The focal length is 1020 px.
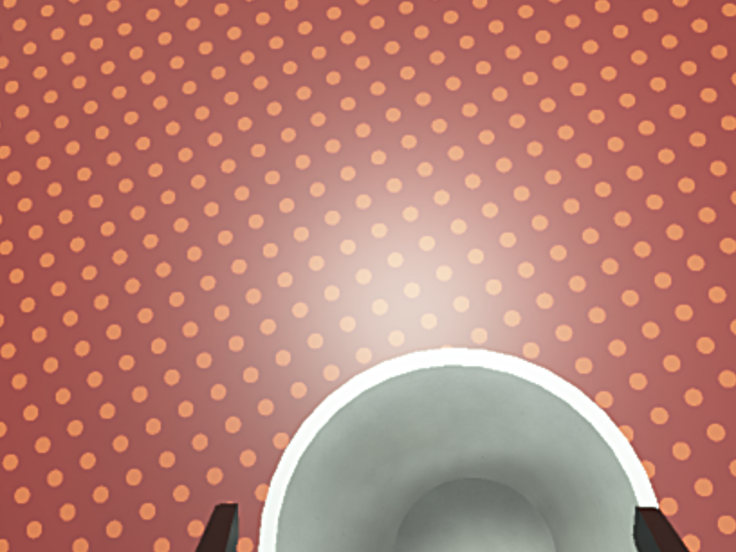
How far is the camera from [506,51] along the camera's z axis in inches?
13.07

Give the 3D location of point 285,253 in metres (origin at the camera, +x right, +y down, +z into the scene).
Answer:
(-0.026, -0.007, 0.322)

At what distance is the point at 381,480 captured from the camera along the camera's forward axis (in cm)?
25.0

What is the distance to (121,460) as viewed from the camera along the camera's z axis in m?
0.309

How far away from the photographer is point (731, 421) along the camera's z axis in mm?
290

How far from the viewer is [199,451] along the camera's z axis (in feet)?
1.008

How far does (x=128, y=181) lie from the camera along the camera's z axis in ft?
1.102

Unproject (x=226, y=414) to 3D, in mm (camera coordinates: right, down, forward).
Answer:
(-43, 42, 309)

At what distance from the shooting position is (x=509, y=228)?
0.315 meters

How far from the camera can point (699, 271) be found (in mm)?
304

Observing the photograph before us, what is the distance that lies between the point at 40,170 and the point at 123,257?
4.5cm

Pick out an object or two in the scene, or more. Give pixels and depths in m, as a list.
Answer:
- cup [457,518]: 0.288 m
